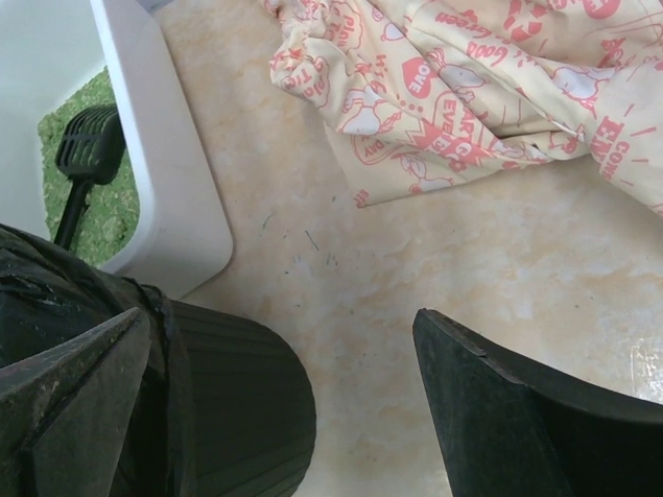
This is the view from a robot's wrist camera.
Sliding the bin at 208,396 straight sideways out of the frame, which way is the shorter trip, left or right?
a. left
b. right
a

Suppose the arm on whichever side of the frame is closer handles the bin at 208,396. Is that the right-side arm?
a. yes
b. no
b

